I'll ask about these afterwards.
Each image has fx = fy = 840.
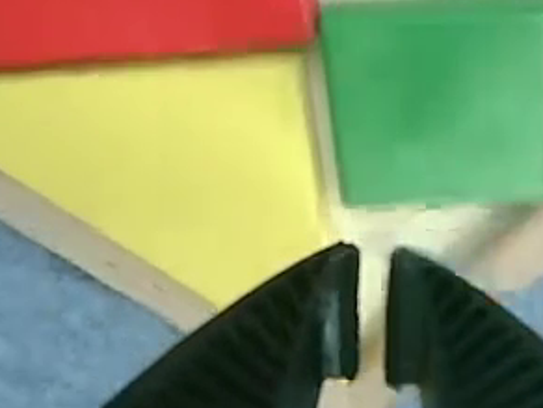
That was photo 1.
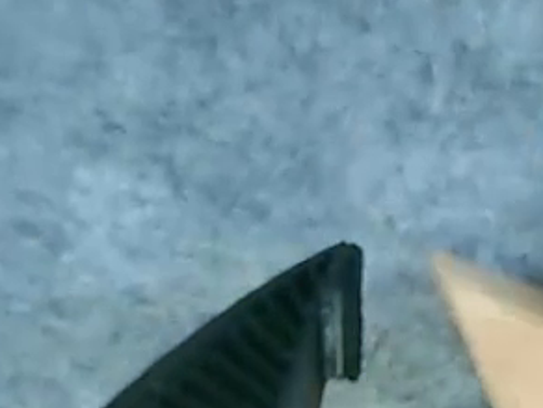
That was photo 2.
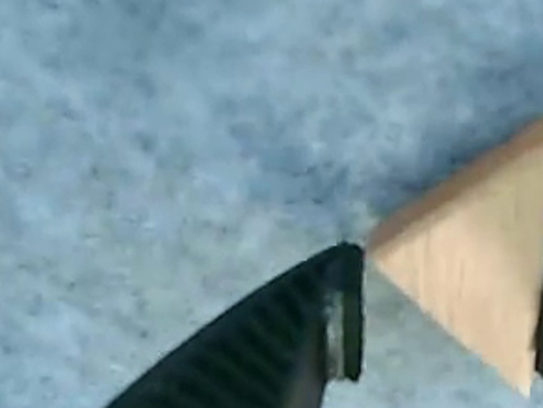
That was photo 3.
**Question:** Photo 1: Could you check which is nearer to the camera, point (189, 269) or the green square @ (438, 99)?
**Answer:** The green square @ (438, 99) is in front.

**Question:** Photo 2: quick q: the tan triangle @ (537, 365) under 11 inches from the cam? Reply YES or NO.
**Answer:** YES

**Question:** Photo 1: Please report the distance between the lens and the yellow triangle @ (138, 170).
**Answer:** Roughly 5.8 inches.

